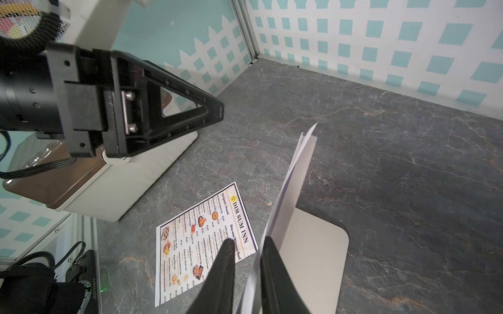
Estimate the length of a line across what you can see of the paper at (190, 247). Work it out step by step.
True size ~ 20.9 cm
Endpoints: (156, 266), (247, 216)
Size in pixels = sqrt((247 - 156)**2 + (266 - 216)**2) = 104 px
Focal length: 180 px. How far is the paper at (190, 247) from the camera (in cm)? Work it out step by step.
Depth = focal length * true size / size in pixels = 180 * 20.9 / 104 = 36.2 cm
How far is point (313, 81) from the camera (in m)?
0.470
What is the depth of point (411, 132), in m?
0.312
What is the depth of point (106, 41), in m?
0.139
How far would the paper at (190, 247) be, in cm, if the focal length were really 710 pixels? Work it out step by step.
Depth = focal length * true size / size in pixels = 710 * 20.9 / 104 = 142.7 cm
